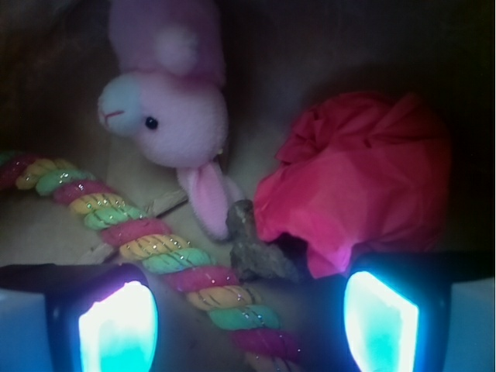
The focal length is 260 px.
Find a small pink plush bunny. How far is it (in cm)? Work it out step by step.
Position in the image: (166, 104)
Endpoints: (105, 127), (225, 112)
Size in the image = √((225 − 105)² + (127 − 112)²) = 121 px
True size ≈ 3.8 cm
Depth = focal length × true size / size in the image = 260 × 3.8 / 121 = 8.2 cm
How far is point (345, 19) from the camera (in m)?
0.071
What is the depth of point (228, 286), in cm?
9.1
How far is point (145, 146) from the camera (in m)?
0.085
